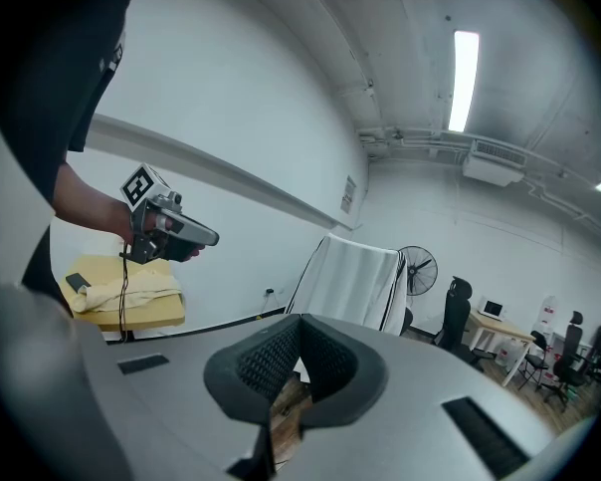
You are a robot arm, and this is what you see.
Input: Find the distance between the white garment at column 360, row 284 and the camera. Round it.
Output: The camera is 0.45 m from the white garment at column 360, row 284.
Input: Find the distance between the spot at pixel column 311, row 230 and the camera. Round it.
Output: The camera is 2.11 m from the spot at pixel column 311, row 230.
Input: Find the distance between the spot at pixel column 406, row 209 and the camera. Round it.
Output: The camera is 2.43 m from the spot at pixel column 406, row 209.
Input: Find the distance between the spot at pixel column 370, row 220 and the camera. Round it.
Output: The camera is 2.82 m from the spot at pixel column 370, row 220.
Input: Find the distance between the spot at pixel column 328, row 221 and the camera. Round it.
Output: The camera is 2.41 m from the spot at pixel column 328, row 221.
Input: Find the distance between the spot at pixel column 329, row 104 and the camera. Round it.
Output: The camera is 1.52 m from the spot at pixel column 329, row 104.
